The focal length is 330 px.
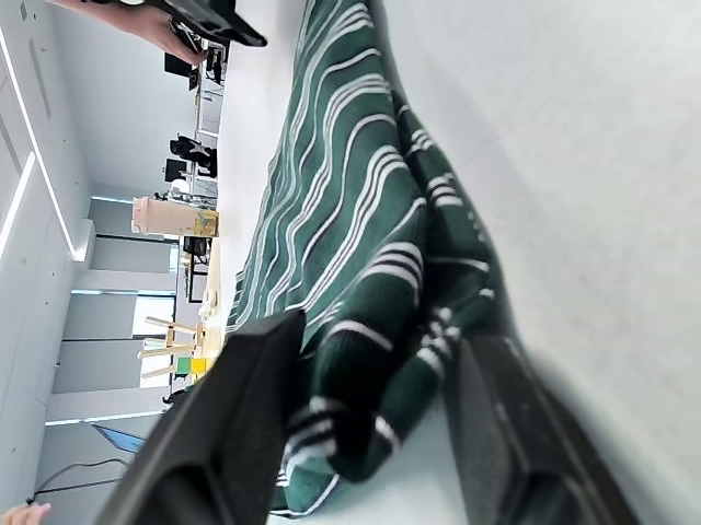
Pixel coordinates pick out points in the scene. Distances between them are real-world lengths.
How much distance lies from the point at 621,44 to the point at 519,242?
0.143ft

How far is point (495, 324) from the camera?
0.086m

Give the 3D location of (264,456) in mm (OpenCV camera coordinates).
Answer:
(-19, 35, 68)

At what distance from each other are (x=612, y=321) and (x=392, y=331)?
0.044m

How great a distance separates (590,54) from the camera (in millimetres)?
71

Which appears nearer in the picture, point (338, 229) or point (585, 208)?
point (585, 208)

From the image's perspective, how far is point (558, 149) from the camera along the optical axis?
77mm

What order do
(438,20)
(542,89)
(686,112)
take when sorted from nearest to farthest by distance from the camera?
(686,112) → (542,89) → (438,20)

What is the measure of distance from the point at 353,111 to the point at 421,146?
39 millimetres

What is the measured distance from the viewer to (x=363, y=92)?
0.135m

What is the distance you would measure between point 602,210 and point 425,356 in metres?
0.048

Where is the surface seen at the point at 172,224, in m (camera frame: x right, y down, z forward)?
(-0.418, -0.139, 0.748)

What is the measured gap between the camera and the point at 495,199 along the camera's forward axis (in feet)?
0.295

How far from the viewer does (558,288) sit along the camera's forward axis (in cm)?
7.5

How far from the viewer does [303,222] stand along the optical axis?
0.182 meters

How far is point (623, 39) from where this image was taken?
6.6 centimetres

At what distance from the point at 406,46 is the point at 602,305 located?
12.0 centimetres

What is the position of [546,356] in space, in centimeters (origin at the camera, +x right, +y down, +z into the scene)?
(4.3, 1.6, 7.6)

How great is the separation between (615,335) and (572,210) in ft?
0.091

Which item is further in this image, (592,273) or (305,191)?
(305,191)

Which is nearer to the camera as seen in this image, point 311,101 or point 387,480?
point 387,480

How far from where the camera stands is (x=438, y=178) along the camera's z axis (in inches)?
4.10

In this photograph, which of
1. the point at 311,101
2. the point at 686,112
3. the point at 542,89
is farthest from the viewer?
the point at 311,101
